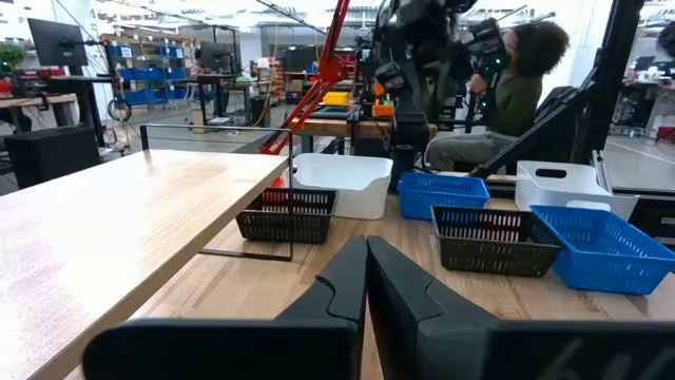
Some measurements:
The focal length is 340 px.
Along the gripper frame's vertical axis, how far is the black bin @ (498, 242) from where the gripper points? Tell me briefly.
The gripper should go 0.148 meters down.

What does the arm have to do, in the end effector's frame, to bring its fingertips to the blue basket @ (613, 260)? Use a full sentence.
Move the gripper 0.304 meters to the right, 0.150 meters down and 0.245 meters forward.

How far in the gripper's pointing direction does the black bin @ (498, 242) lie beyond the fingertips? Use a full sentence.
The forward distance from the fingertips along the tool axis to the black bin @ (498, 242) is 0.285 meters.

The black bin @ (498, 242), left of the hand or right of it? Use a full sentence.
To grasp the black bin @ (498, 242), the jaws have to slide right.

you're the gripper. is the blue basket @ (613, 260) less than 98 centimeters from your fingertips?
Yes.

